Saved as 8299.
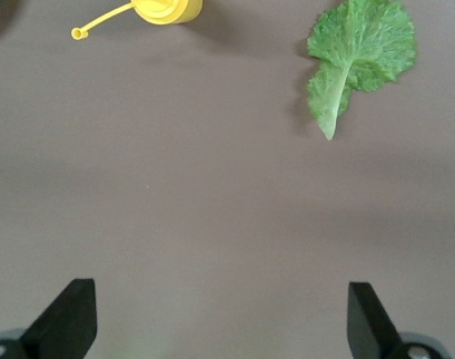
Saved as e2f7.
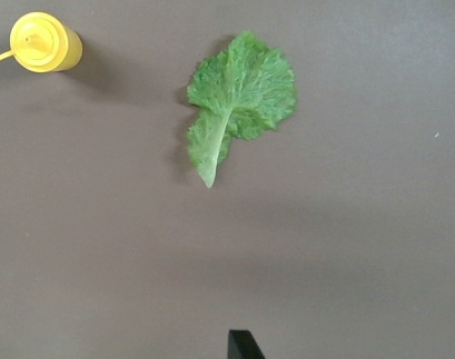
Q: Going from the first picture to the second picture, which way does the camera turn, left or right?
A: right
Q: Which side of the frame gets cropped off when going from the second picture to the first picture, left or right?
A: right
